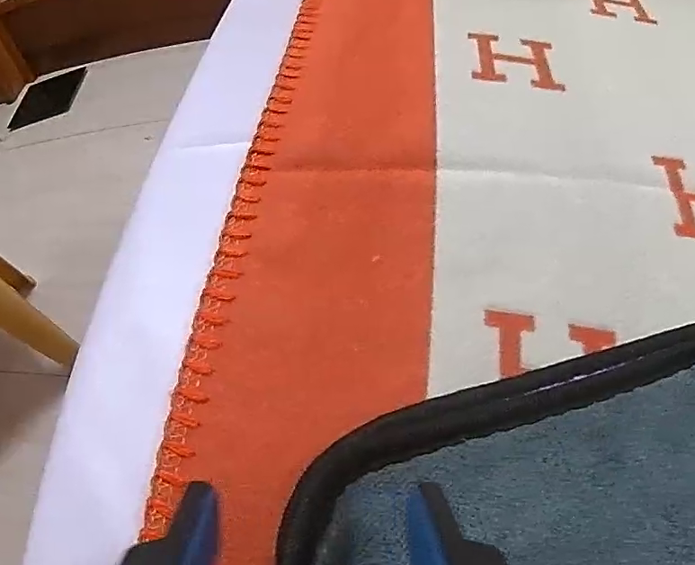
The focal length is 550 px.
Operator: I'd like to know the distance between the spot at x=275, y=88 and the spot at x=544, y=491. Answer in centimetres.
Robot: Straight line: 21.3 centimetres.
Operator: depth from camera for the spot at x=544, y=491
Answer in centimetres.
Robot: That's 13.4 centimetres.
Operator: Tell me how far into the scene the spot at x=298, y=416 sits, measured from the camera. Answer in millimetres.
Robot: Depth: 164 millimetres.
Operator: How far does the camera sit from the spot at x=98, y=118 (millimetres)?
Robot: Approximately 1557 millimetres.
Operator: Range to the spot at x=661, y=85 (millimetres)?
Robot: That's 241 millimetres.
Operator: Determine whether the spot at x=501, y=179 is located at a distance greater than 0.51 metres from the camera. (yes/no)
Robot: no
